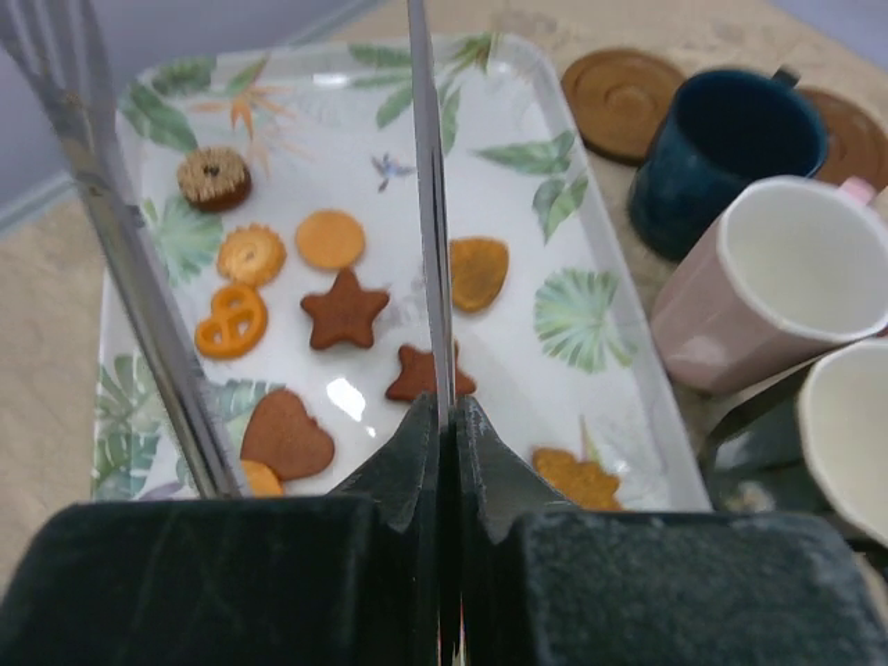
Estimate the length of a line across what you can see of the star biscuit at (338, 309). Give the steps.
Actual span ≈ 4.6 cm
Edges: (303, 309), (383, 309)
Span in the image = 383 − 303 = 80 px
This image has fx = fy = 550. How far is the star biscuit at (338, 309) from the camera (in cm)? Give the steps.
Depth = focal length × actual span / span in the image = 550 × 4.6 / 80 = 31.6 cm
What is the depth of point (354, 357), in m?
0.313
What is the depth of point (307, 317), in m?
0.321
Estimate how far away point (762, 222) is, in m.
0.255
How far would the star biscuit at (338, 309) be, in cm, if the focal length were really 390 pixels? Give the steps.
Depth = focal length × actual span / span in the image = 390 × 4.6 / 80 = 22.4 cm
